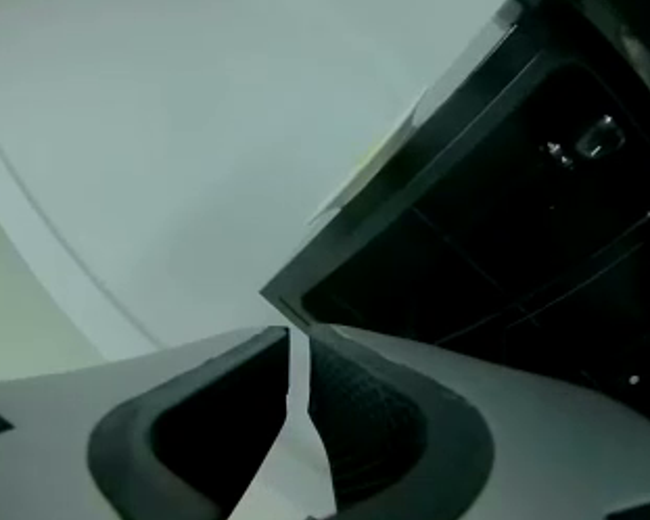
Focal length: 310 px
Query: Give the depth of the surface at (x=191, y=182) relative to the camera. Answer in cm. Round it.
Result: 76
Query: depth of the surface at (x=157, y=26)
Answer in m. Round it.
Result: 0.79
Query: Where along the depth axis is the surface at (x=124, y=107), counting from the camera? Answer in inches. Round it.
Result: 28
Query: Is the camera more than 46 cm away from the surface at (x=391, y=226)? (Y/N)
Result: N
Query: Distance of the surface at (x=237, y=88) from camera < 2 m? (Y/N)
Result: Y
